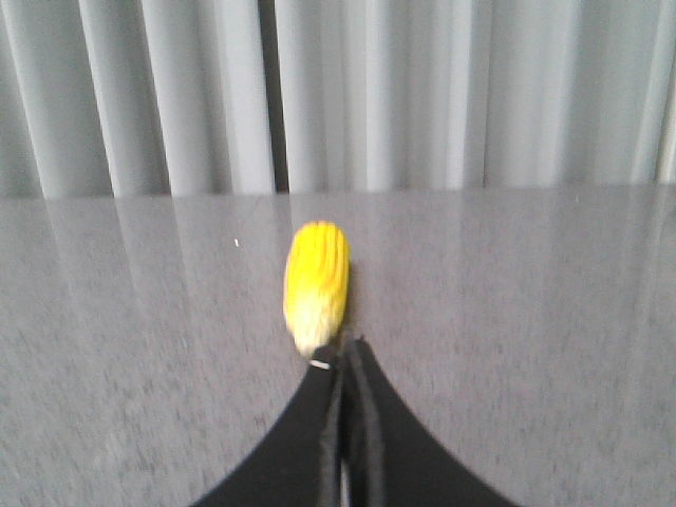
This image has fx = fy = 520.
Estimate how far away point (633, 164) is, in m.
0.728
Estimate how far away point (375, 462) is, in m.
0.070
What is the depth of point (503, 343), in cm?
36.0
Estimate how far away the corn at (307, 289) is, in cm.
37.7
